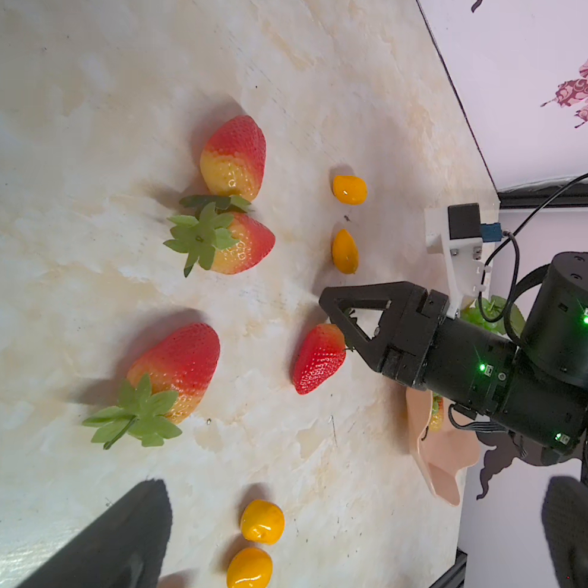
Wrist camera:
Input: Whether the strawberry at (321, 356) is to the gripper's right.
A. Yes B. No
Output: B.
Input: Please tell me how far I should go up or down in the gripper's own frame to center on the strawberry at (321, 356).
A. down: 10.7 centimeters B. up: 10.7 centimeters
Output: A.
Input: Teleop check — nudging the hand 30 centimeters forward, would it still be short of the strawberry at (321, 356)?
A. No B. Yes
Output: A.
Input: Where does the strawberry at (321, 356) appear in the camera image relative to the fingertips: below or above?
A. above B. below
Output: A.
